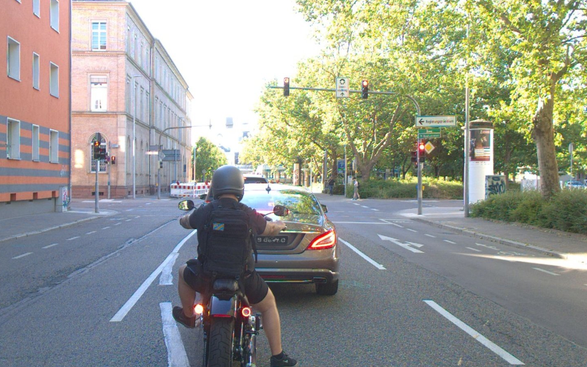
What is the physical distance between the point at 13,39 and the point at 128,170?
89.1ft

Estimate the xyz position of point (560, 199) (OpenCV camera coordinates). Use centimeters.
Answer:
(757, 44, 1920)

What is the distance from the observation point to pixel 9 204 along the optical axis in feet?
76.6

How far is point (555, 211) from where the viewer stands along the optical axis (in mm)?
19359

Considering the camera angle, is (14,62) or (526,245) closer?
(526,245)

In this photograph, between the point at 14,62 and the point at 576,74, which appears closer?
the point at 14,62

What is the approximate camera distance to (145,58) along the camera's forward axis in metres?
57.2

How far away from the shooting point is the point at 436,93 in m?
51.3

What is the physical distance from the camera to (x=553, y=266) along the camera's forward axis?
41.7 ft

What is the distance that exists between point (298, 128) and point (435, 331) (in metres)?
64.0

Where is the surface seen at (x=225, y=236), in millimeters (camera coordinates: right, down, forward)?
(-494, 365, 4776)

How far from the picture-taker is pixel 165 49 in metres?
63.6

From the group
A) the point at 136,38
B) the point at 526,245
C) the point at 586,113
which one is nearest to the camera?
the point at 526,245

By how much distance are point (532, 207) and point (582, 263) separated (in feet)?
26.7

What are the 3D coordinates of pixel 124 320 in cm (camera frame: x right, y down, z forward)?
(-186, 145, 725)

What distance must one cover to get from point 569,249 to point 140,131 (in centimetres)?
4404

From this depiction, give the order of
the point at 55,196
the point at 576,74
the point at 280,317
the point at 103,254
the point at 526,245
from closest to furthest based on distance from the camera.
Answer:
the point at 280,317, the point at 103,254, the point at 526,245, the point at 576,74, the point at 55,196

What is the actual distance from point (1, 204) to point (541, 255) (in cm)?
1742

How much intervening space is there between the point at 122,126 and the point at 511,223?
32.3 metres

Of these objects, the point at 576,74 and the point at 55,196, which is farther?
the point at 55,196

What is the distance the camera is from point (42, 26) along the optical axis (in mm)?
26418

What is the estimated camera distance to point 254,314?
15.1ft

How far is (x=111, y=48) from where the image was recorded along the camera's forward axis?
47449 mm
